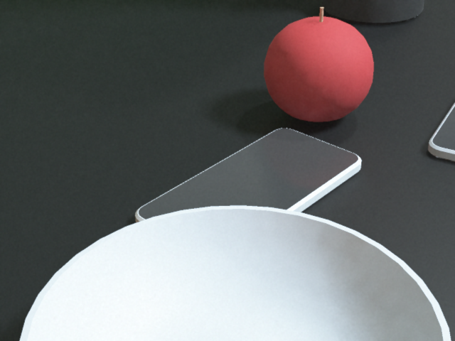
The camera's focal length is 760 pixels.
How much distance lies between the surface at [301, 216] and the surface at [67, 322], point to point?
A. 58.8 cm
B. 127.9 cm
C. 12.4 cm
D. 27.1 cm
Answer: C
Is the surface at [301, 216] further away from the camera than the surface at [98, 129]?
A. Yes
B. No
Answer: B
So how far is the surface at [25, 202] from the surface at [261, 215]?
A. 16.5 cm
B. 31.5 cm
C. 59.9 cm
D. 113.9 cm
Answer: A
